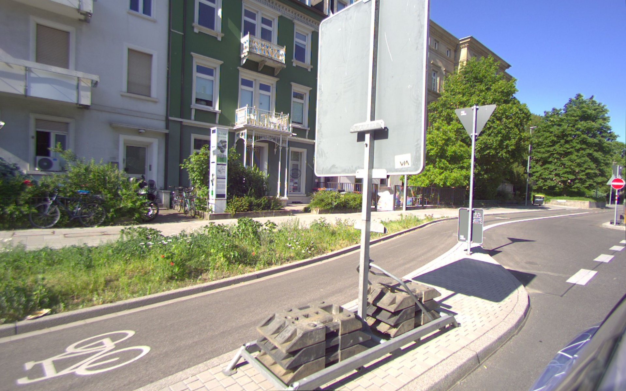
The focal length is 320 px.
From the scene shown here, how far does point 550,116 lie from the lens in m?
47.0

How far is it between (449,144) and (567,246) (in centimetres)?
1638

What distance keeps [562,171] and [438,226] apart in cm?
4270

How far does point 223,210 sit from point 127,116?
252 inches

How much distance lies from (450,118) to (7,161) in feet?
92.3

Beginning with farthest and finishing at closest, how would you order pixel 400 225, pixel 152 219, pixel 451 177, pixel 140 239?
pixel 451 177
pixel 400 225
pixel 152 219
pixel 140 239

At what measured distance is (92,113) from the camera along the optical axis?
1371cm

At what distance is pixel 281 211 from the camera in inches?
567

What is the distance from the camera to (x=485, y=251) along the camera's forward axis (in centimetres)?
752

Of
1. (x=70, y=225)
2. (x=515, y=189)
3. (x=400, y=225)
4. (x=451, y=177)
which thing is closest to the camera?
(x=70, y=225)

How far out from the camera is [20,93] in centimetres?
1141

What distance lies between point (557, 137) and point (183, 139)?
4899 cm

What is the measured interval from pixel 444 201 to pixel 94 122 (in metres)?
23.1

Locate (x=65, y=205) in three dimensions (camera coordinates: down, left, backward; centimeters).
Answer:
(38, 694, -921)

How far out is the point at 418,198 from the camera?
24.3 meters

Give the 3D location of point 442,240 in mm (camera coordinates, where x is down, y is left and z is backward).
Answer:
(1377, -3918, -9473)

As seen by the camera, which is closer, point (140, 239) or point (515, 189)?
point (140, 239)

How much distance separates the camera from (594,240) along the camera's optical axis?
437 inches

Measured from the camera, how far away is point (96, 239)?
285 inches

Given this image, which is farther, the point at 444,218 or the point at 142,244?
the point at 444,218

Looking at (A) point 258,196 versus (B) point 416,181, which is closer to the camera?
(A) point 258,196

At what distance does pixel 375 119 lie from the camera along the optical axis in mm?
2831

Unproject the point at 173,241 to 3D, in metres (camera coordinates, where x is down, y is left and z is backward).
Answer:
(0.94, 2.66, -6.36)
